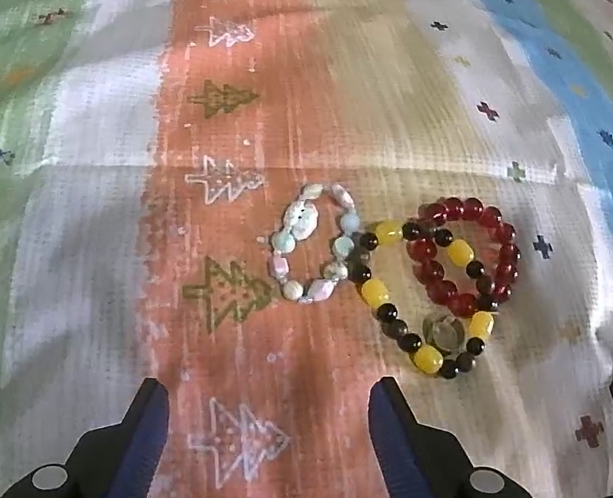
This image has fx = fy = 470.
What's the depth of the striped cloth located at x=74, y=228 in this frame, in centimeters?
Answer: 21.7 cm.
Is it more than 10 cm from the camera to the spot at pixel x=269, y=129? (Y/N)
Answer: Y.
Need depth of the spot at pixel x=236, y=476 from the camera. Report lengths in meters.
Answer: 0.175 m.
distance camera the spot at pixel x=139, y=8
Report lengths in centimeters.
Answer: 32.2 cm.
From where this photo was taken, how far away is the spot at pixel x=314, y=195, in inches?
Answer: 10.1 in.
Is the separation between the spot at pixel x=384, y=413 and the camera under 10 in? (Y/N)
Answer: Y.
